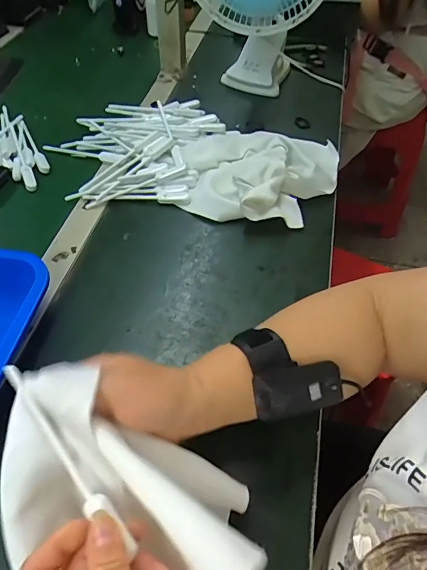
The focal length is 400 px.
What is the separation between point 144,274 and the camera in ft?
1.541

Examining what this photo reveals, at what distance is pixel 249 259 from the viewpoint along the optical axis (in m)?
0.485

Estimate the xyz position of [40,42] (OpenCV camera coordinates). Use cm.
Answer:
(-37.1, -52.0, 86.9)

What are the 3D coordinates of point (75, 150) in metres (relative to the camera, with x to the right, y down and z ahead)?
(-0.207, -0.202, 0.607)

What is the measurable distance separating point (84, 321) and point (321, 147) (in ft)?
1.413

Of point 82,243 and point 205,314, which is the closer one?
point 205,314

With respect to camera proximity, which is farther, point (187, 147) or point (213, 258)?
point (187, 147)

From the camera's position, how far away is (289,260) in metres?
0.486

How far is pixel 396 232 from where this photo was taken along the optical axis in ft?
5.029

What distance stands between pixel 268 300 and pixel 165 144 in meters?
0.291

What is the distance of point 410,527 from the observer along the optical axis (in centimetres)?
24.5

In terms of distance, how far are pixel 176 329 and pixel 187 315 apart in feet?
0.067

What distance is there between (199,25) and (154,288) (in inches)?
28.18

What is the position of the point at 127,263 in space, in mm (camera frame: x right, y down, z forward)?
(-101, -26, 476)

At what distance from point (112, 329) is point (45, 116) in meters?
0.455

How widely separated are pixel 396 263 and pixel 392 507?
1.367 m

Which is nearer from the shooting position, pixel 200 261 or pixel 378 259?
pixel 200 261

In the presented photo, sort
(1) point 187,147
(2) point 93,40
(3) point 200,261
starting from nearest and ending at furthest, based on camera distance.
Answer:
(3) point 200,261, (1) point 187,147, (2) point 93,40

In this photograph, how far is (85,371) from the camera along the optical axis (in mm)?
271

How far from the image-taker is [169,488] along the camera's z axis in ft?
0.831

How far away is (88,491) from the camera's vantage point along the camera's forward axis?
0.254 meters

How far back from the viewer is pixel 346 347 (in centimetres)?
34.9

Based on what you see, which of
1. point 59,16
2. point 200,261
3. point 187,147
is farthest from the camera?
point 59,16
